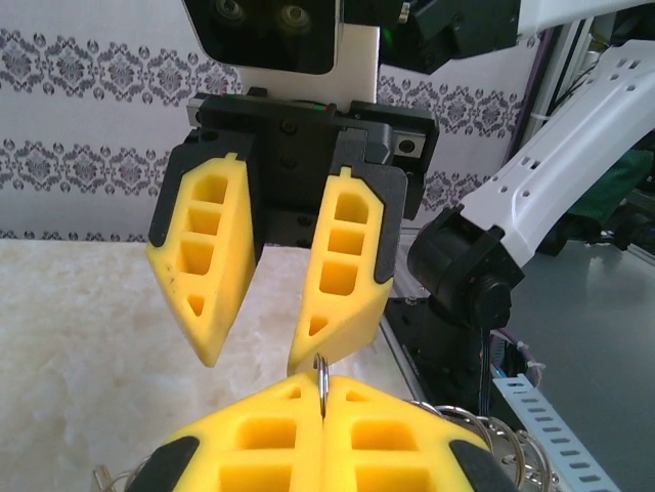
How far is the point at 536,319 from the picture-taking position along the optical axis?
0.503 m

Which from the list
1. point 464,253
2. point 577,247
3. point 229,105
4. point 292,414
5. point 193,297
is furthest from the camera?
point 577,247

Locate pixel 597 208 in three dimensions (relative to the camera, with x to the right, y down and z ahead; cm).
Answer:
(51.8, -7.6, 74.6)

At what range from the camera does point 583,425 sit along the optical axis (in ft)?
1.183

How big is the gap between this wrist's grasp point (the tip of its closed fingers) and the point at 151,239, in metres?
0.070

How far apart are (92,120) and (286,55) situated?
0.525 m

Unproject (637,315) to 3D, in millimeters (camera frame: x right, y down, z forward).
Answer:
(431, 90, 542)

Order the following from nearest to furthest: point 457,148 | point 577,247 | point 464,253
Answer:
point 464,253
point 457,148
point 577,247

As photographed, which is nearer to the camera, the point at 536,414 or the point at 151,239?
the point at 151,239

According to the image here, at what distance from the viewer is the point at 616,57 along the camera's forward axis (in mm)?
319

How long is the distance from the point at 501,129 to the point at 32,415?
0.691 metres

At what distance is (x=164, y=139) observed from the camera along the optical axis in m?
0.563

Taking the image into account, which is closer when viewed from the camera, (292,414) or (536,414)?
(292,414)

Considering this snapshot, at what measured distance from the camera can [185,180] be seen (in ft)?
0.425

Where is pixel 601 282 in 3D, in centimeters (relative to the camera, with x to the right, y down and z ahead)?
(43.5, 5.1, 61.7)

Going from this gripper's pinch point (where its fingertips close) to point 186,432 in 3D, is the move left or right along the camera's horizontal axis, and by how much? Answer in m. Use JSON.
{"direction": "left", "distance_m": 0.023}

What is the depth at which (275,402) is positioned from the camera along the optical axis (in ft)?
0.251

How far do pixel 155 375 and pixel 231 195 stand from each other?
281 mm

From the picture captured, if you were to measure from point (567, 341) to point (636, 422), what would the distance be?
11.1 centimetres

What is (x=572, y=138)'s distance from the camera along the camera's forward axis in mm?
308

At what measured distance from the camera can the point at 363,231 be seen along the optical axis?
0.124 metres

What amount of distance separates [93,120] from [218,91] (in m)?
0.172

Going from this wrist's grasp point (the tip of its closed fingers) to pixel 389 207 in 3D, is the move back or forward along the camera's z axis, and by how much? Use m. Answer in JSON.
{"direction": "forward", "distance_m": 0.033}

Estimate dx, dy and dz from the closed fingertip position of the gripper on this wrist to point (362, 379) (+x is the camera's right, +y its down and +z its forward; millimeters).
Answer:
(39, 87, 282)

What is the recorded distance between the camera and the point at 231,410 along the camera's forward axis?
73 mm

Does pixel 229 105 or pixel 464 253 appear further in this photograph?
pixel 464 253

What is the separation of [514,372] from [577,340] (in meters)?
0.120
